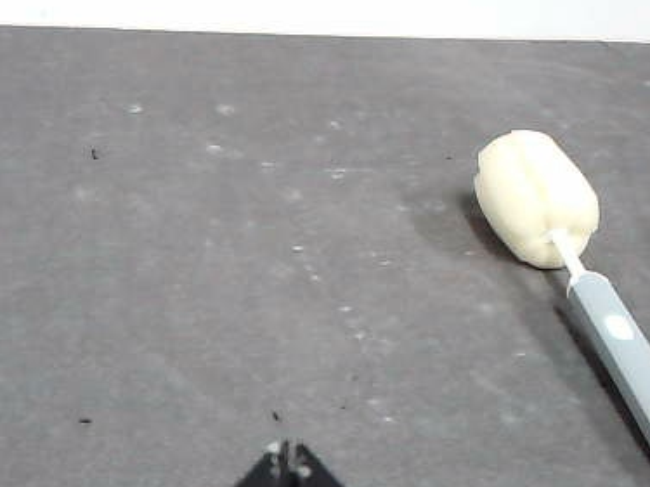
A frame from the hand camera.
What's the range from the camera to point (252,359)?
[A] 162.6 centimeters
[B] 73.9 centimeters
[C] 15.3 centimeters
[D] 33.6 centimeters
D
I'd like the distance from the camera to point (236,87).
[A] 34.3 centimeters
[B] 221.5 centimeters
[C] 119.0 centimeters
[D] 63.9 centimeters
D
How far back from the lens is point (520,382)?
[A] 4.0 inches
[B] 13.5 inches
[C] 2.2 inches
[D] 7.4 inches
B
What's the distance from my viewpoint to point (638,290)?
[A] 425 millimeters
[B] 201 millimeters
A
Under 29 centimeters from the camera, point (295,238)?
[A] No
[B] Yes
A
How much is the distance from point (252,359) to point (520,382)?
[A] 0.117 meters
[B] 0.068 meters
A
